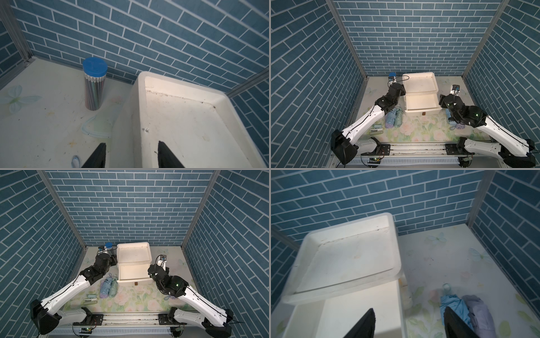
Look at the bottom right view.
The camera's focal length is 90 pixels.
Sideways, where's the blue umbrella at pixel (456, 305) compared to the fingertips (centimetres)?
right: 16.0
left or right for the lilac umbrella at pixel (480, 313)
right
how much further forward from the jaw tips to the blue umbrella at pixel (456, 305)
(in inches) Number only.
5.9
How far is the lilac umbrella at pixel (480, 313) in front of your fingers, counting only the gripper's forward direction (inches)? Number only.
5.3
